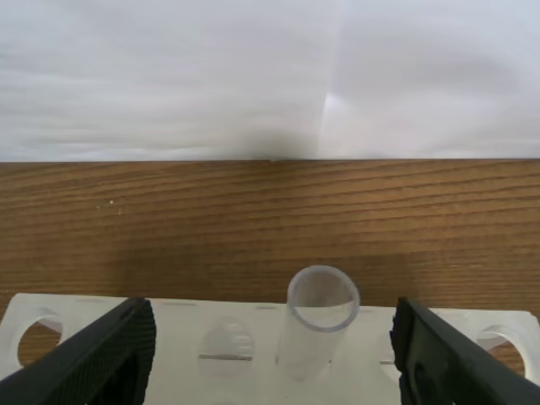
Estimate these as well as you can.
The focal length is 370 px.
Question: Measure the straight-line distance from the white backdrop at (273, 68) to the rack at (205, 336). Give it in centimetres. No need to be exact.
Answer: The distance is about 16 centimetres.

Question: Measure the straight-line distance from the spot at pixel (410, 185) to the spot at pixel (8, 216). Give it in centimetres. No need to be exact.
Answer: The distance is about 29 centimetres.

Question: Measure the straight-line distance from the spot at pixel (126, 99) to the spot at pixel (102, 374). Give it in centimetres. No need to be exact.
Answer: The distance is about 20 centimetres.

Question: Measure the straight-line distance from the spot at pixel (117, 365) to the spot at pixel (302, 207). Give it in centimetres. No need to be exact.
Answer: The distance is about 19 centimetres.

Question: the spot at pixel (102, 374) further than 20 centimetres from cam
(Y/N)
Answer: N

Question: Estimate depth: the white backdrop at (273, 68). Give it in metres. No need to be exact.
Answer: Roughly 0.22 metres.

